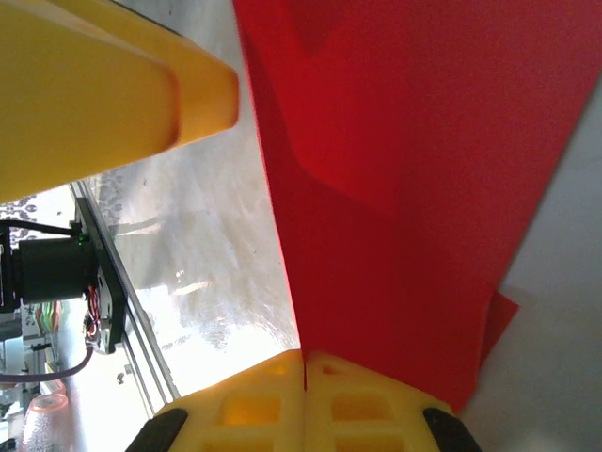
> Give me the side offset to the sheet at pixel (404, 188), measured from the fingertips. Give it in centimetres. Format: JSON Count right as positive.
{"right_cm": 2.5}
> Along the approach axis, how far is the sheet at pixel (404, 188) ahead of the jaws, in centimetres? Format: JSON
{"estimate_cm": 1.7}
